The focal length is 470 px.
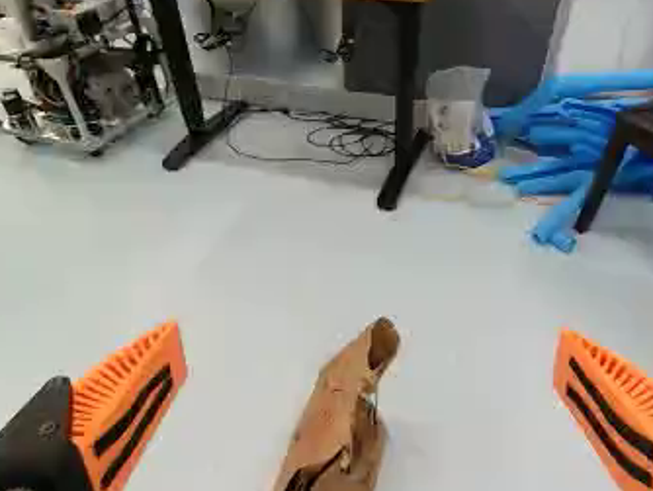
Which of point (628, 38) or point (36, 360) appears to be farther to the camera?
point (628, 38)

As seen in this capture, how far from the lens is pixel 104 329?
130.0cm

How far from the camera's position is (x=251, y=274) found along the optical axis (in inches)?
56.13

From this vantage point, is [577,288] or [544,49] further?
[544,49]

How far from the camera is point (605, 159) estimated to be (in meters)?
1.311

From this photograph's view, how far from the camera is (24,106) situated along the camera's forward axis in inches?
76.92

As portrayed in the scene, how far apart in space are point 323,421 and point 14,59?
5.246 feet

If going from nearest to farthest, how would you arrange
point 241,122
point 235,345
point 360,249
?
point 235,345, point 360,249, point 241,122

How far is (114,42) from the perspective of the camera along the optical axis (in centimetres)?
184.5

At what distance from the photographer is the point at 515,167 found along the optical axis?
169.6cm

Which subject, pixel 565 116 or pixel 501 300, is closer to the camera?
pixel 501 300

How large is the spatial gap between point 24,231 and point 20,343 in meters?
0.499

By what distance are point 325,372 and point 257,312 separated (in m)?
0.393

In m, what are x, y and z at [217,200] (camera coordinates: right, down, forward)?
(-0.385, -0.161, 1.710)

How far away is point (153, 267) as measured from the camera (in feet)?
4.833

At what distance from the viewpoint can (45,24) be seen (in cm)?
167.3

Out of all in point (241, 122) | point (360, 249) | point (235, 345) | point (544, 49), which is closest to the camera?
point (235, 345)

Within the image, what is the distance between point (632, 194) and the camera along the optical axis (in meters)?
1.625

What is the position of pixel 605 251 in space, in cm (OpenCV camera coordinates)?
(88.8, 1.9, 141.6)

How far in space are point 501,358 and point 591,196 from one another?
637 millimetres

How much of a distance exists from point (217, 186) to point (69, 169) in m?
0.618

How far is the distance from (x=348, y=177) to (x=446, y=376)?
90.7 centimetres

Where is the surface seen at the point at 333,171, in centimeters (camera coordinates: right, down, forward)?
(2.8, -28.9, 182.3)
